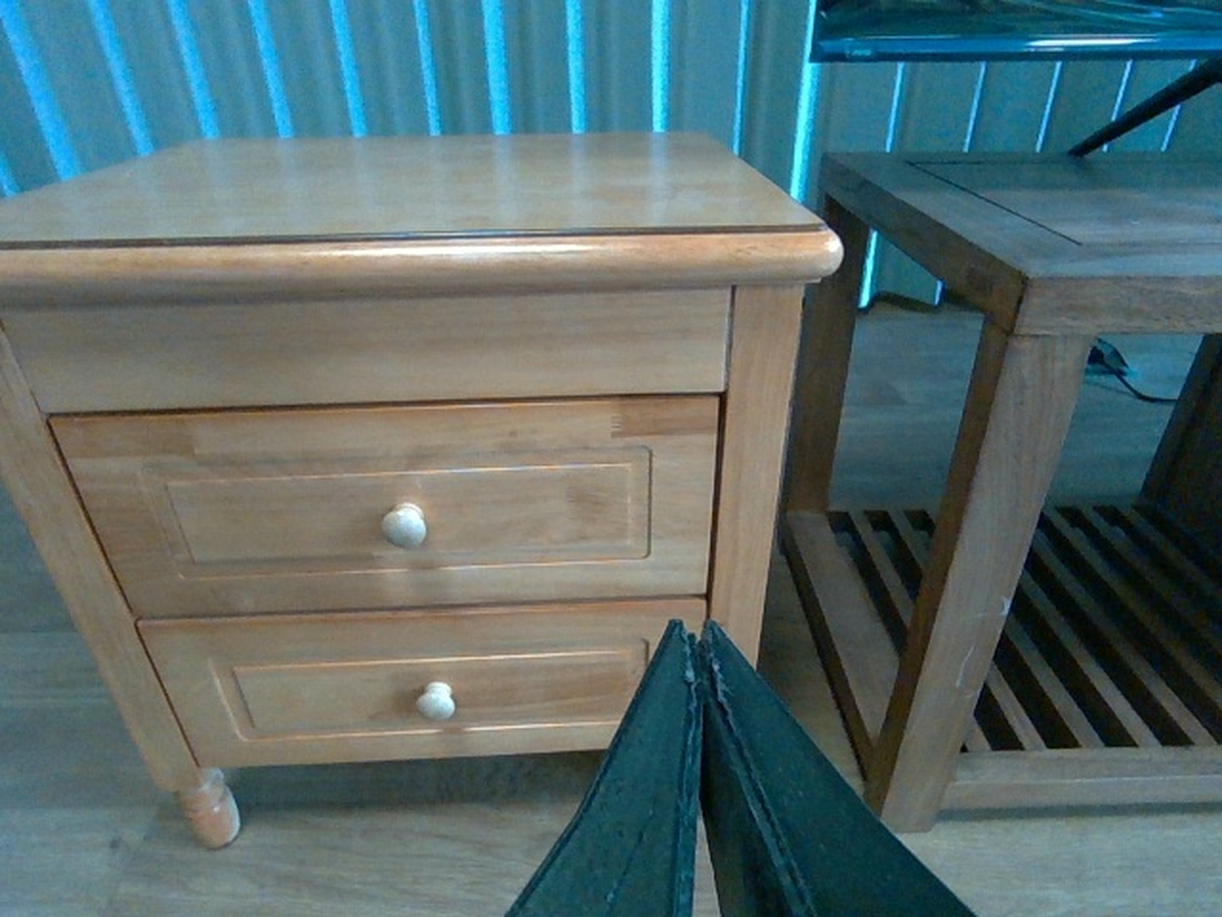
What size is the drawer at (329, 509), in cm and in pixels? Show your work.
True span ≈ 37.4 cm
Endpoints: (89, 518), (712, 497)
Apparent span = √((712 − 89)² + (518 − 497)²) = 623 px
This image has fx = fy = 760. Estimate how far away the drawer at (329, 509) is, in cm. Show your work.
Distance = focal length × true span / apparent span = 760 × 37.4 / 623 = 45.6 cm
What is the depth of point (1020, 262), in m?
0.414
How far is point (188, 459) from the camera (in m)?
0.436
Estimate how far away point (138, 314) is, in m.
0.388
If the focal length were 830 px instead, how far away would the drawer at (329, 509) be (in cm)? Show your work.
Distance = focal length × true span / apparent span = 830 × 37.4 / 623 = 49.8 cm
